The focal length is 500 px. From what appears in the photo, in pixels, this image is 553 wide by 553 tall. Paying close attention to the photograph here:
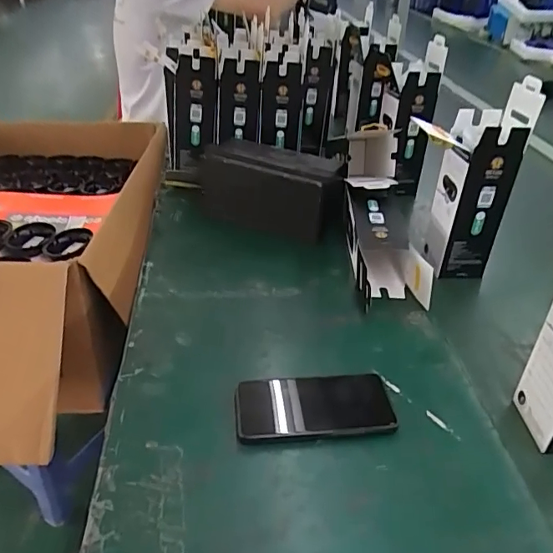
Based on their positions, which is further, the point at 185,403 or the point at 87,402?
the point at 87,402

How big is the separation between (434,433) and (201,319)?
1.022 feet

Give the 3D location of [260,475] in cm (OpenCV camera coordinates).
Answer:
(-1.5, 18.7, 46.7)

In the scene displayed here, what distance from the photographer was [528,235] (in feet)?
4.395

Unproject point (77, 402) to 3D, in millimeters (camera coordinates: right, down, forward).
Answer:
(-338, 213, 844)

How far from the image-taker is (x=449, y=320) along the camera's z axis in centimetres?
84.6

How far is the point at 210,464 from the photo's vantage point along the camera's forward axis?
0.478 metres

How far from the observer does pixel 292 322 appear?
66.4 centimetres

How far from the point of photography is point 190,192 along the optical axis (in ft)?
3.137

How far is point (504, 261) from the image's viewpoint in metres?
1.414

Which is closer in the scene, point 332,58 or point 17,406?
point 17,406

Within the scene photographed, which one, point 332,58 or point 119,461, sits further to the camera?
point 332,58

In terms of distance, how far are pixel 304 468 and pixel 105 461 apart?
0.624ft

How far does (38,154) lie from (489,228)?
49.10 inches

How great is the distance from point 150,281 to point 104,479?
0.324 m

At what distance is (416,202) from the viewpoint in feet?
3.330

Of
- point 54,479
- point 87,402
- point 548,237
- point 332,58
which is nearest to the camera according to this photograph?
point 87,402

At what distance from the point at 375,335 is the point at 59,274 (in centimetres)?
44.0

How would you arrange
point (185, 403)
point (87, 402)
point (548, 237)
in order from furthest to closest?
point (548, 237) > point (87, 402) > point (185, 403)

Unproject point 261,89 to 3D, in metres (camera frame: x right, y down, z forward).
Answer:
(-0.028, -0.354, 0.944)

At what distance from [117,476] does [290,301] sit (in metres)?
0.330

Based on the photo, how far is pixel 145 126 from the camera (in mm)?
1401

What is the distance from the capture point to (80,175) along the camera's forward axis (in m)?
1.280
